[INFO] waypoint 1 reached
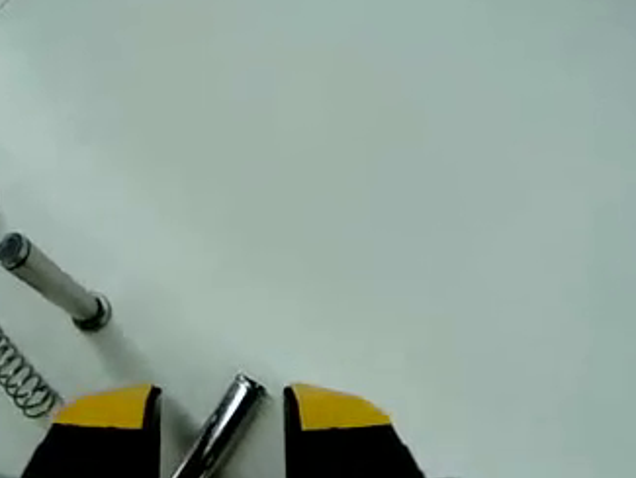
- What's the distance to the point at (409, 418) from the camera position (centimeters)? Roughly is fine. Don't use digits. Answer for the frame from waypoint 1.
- thirteen centimetres
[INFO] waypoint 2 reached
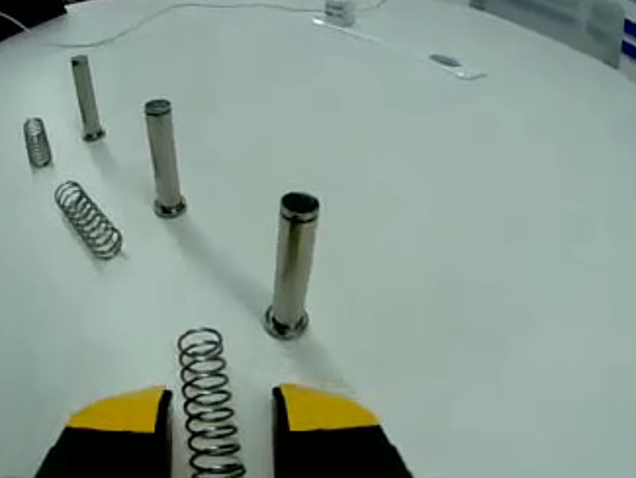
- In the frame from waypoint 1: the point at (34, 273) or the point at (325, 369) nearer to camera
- the point at (34, 273)
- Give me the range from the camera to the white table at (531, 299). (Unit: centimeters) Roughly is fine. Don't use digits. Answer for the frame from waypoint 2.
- eighteen centimetres
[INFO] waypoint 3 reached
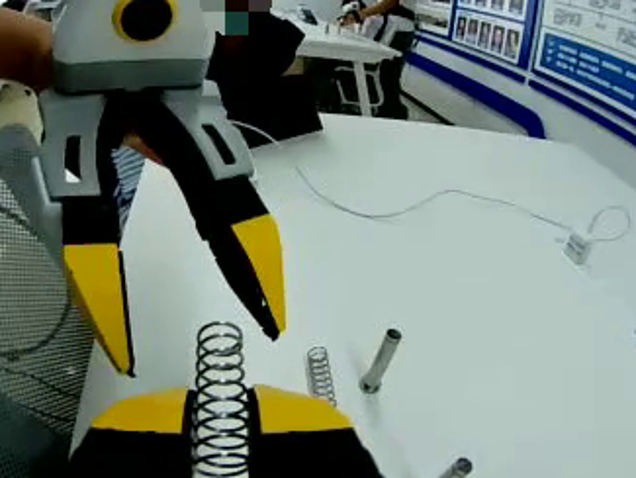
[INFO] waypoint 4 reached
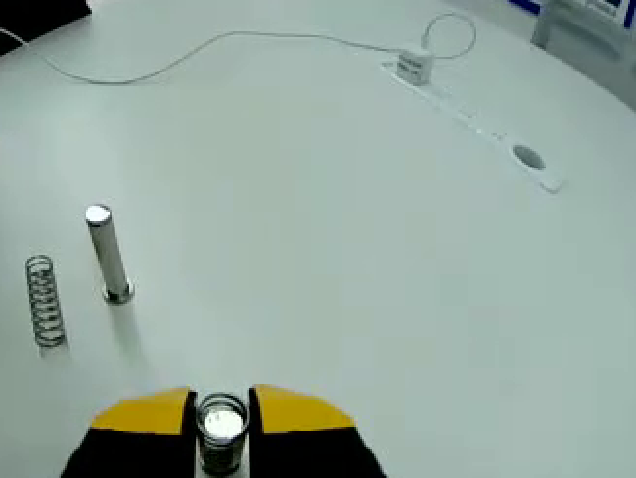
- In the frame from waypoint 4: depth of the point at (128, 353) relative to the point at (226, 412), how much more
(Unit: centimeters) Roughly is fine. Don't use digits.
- six centimetres
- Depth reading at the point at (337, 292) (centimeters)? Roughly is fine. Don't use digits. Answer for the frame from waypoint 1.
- fifteen centimetres
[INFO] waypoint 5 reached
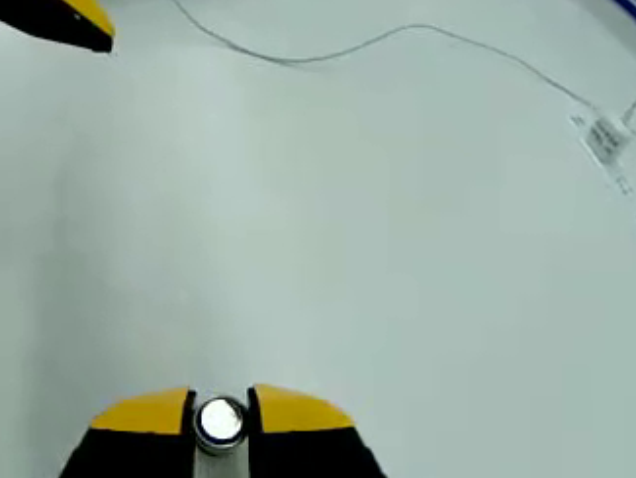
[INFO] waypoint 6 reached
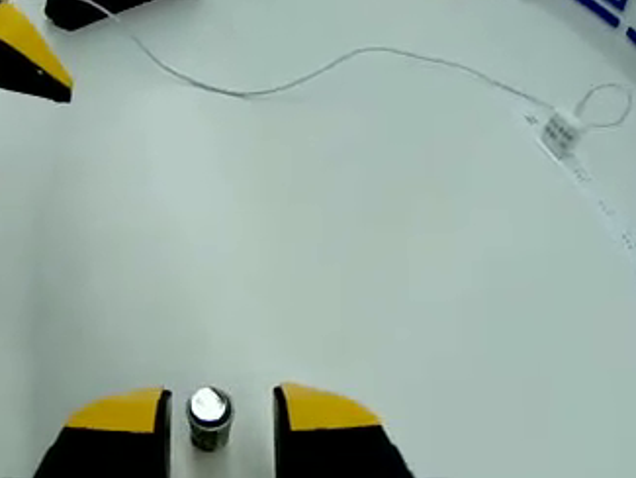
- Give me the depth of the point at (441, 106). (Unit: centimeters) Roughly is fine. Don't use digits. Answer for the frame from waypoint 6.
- thirty-seven centimetres
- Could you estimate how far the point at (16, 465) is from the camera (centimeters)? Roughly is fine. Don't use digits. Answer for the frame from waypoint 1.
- eleven centimetres
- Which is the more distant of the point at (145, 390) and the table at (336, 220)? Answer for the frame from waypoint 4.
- the table at (336, 220)
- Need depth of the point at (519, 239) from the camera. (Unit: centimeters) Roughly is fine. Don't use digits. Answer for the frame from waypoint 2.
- twenty-one centimetres
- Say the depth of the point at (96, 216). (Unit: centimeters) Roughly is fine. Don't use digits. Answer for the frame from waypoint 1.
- seventeen centimetres
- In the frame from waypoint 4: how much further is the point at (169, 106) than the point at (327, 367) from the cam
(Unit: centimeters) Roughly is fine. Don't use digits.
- fourteen centimetres
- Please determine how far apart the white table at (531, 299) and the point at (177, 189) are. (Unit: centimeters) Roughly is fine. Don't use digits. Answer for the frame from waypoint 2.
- eighteen centimetres
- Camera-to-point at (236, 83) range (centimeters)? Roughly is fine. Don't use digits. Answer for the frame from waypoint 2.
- thirty-three centimetres
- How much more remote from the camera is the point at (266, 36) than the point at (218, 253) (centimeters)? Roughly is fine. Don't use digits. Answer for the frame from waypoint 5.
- twelve centimetres
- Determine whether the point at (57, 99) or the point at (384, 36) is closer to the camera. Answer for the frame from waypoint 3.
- the point at (57, 99)
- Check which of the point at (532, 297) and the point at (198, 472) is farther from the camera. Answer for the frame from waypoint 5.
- the point at (532, 297)
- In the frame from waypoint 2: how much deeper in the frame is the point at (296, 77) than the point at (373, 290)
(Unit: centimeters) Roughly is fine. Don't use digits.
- seventeen centimetres
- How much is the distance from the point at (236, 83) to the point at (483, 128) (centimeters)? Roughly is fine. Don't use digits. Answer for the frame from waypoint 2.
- twenty-one centimetres
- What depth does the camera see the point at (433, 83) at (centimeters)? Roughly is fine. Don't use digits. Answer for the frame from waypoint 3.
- three hundred eighty-five centimetres
